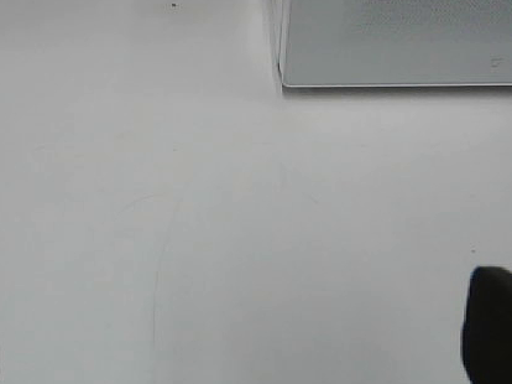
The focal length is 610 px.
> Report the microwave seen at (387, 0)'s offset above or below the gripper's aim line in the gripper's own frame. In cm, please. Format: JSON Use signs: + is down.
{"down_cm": -3.8}
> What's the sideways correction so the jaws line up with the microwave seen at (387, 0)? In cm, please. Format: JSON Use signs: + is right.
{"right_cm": 12.5}
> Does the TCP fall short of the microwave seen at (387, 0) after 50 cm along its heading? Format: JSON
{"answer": false}
